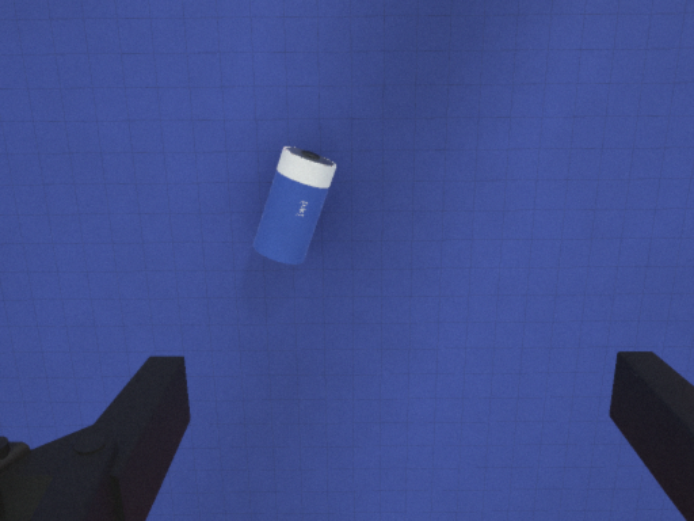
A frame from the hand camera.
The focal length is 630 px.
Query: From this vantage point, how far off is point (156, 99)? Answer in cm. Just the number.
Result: 29.6
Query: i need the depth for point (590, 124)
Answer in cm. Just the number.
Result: 30.0
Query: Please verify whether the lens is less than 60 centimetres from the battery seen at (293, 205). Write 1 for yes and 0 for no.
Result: 1
